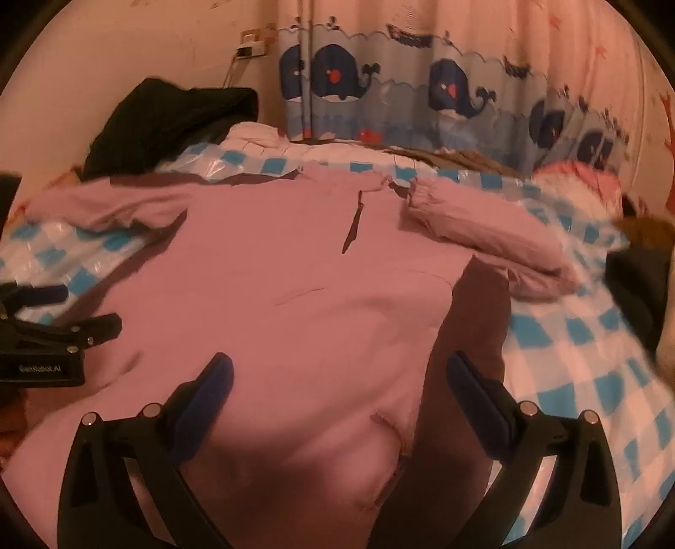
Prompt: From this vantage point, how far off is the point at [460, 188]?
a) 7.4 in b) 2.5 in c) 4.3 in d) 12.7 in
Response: d) 12.7 in

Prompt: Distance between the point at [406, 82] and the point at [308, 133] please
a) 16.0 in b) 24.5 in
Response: a) 16.0 in

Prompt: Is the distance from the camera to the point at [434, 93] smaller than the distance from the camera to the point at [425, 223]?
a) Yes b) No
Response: b) No

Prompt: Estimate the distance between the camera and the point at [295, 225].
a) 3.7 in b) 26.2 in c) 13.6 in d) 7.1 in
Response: c) 13.6 in

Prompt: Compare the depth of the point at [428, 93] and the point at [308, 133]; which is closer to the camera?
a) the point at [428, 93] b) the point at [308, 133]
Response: a) the point at [428, 93]

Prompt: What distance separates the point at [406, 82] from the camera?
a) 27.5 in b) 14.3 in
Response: a) 27.5 in

